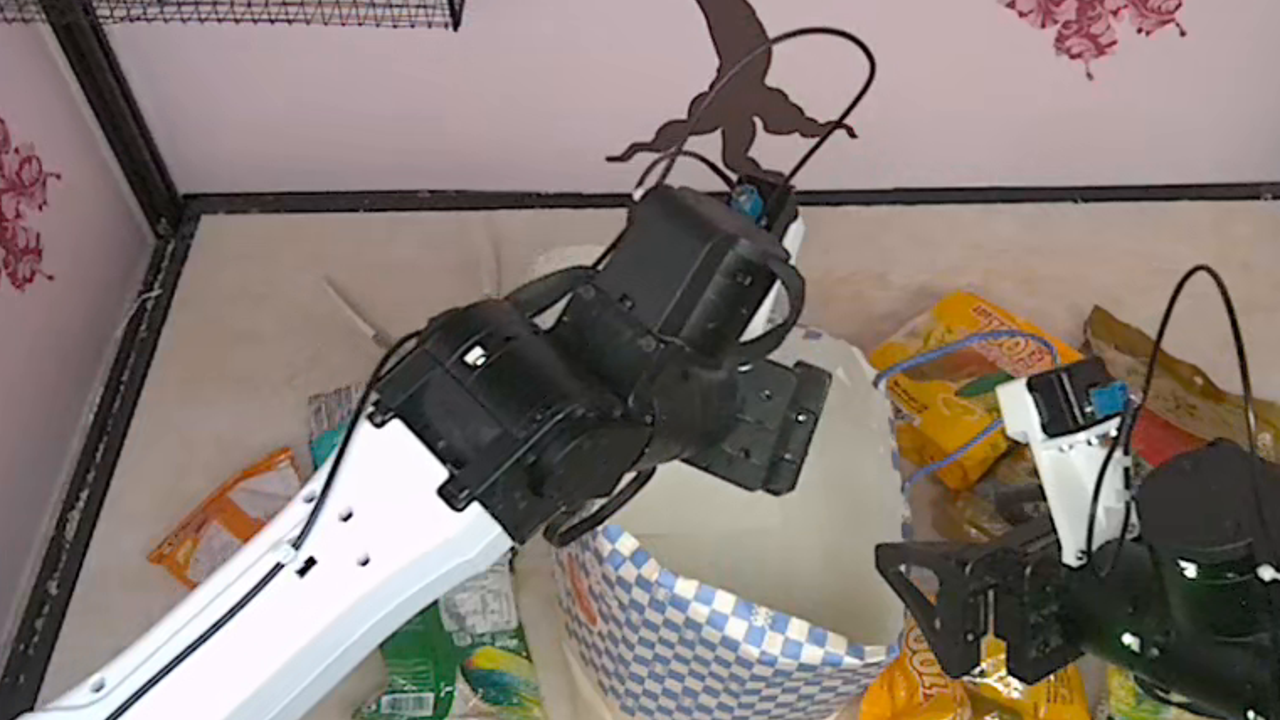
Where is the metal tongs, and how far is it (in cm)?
(355, 315), 112.3 cm
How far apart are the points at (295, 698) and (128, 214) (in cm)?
93.0
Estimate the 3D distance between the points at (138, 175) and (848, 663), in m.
0.886
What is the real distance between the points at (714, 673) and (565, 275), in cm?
32.7
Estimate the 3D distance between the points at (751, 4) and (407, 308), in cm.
42.8
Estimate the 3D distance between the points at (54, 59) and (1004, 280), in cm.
89.8
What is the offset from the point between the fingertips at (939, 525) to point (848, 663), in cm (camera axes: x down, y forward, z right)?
8.1, 1.9, -4.7
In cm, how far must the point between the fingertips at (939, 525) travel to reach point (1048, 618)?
10.3
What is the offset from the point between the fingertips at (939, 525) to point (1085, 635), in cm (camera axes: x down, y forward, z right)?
3.3, -10.3, 4.7
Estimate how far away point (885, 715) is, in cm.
86.8
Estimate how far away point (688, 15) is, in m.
1.129
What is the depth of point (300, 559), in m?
0.430
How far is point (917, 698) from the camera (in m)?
0.863
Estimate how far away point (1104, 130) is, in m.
1.212
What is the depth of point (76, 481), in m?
1.103
